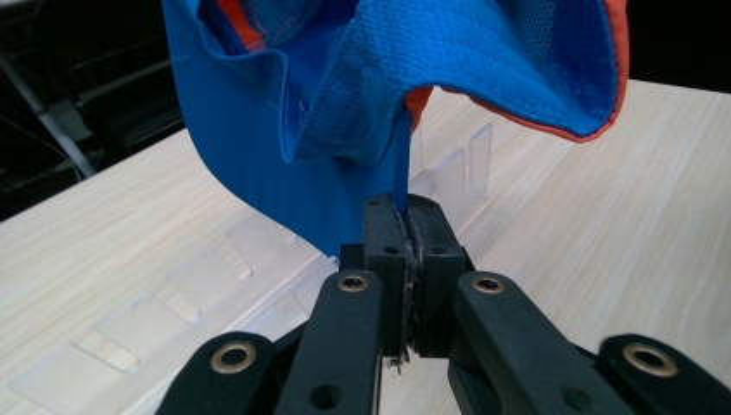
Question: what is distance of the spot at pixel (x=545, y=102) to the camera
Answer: roughly 10.3 cm

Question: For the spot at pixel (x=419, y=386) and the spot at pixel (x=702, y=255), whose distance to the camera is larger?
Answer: the spot at pixel (x=702, y=255)

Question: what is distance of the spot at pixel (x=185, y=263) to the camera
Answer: roughly 20.5 cm

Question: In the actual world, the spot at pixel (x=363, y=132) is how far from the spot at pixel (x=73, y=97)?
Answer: roughly 111.0 cm

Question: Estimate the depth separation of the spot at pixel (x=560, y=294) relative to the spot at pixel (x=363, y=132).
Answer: roughly 11.4 cm

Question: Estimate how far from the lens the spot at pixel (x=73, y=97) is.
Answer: roughly 91.9 cm

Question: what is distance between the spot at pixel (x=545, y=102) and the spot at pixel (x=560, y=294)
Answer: roughly 16.8 cm

